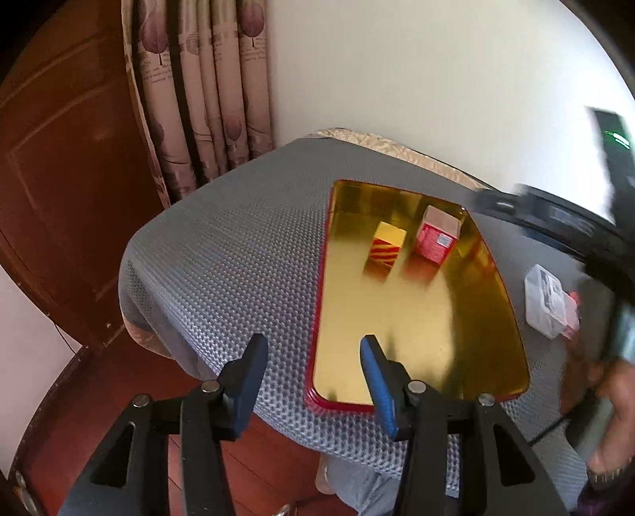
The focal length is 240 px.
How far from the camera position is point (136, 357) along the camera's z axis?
0.721m

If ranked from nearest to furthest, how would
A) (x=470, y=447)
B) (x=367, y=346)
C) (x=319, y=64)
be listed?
(x=470, y=447), (x=367, y=346), (x=319, y=64)

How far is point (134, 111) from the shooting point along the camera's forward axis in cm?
39.8

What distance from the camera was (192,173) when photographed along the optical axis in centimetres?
60.8

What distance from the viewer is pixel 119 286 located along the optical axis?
1.039ft

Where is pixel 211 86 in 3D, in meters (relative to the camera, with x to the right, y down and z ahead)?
(-0.286, -0.520, 0.488)

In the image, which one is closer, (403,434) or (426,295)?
(403,434)

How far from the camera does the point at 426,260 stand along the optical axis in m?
0.266

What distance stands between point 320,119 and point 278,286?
0.606 metres

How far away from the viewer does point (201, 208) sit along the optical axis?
312 millimetres

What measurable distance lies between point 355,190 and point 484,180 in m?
0.438

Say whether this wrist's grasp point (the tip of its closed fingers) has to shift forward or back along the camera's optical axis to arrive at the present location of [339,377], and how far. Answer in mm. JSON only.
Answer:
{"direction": "forward", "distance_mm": 48}

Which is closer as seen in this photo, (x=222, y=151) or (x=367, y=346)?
(x=367, y=346)

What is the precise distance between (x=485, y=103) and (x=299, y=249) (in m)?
0.534

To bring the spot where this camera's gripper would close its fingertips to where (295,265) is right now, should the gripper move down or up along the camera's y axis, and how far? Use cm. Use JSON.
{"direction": "up", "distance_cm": 4.3}

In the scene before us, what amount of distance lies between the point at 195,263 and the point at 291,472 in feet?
2.172

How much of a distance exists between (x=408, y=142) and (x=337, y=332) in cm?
54.9

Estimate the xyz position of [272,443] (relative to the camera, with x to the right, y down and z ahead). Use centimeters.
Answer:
(-12.4, 50.9, 59.4)

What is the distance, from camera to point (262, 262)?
0.254 metres

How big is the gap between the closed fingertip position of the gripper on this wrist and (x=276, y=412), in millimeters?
87

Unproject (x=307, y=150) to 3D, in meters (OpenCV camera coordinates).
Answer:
(-0.014, -0.244, 0.446)

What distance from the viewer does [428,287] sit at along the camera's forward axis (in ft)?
0.794

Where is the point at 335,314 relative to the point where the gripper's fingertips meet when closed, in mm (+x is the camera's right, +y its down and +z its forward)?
(19, 2, 85)

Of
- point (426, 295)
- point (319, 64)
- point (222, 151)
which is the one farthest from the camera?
point (222, 151)

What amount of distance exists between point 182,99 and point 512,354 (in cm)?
81.8

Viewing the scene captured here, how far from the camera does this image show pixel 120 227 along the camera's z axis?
0.607m

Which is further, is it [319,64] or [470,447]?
[319,64]
